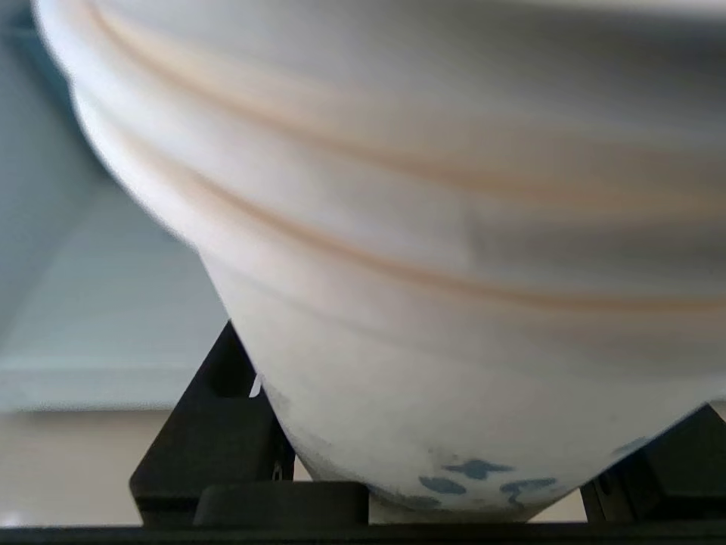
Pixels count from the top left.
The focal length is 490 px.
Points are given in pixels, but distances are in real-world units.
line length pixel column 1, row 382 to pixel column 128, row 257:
0.067 m
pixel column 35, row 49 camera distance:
0.195 m
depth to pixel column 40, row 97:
0.203 m
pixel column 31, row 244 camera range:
0.205 m
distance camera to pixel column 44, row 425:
0.227 m
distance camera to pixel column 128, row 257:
0.219 m
